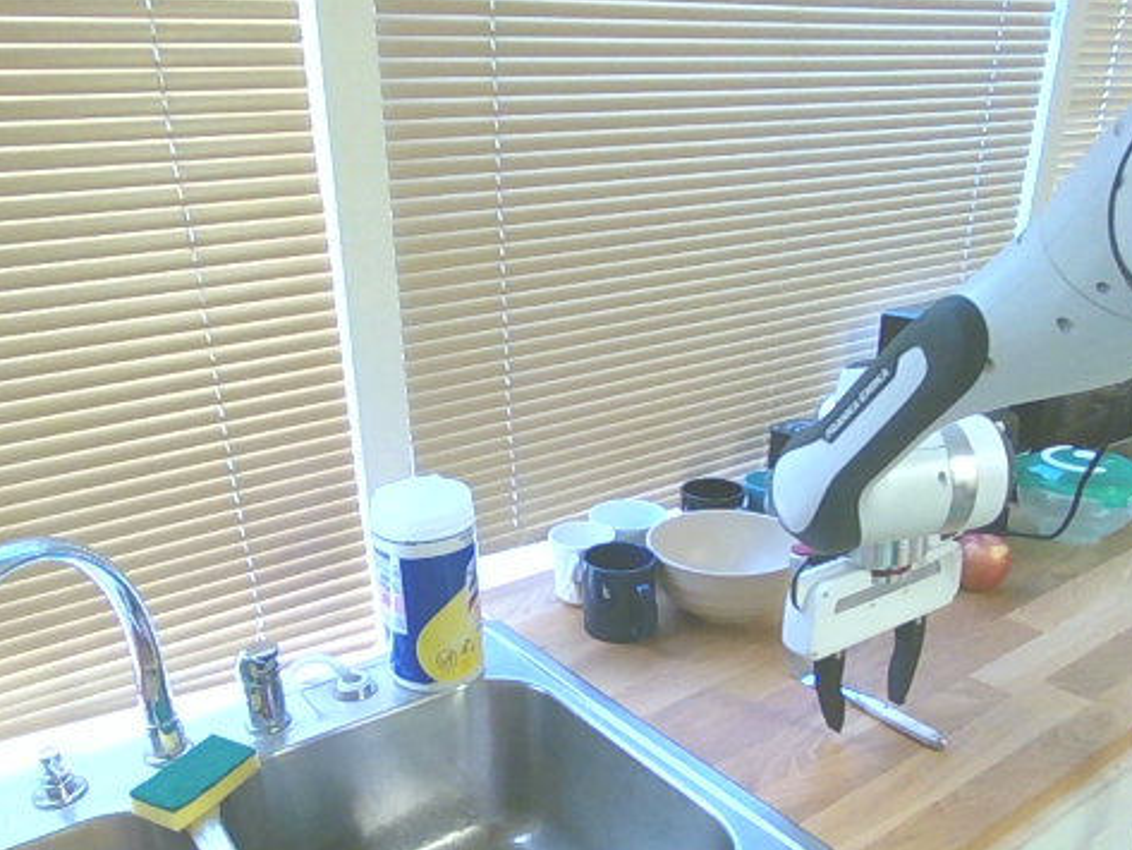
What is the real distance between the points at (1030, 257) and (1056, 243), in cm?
2.3
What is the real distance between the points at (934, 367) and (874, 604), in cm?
34.1
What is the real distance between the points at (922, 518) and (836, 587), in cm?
13.2
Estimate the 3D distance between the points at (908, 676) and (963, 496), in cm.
27.9
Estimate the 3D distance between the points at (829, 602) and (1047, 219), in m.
0.39
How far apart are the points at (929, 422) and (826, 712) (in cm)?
38.9
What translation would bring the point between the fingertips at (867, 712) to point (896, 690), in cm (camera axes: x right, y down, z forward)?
3.4, -1.9, 1.3
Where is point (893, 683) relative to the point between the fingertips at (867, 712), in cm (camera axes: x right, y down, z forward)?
3.2, -2.6, 1.3
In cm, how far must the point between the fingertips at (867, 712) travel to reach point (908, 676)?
5.2
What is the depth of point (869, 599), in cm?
85.4
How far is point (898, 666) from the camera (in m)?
0.93
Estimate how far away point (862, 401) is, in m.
0.64
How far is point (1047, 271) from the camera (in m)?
0.51
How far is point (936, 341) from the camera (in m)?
0.57
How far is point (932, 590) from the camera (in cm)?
89.1
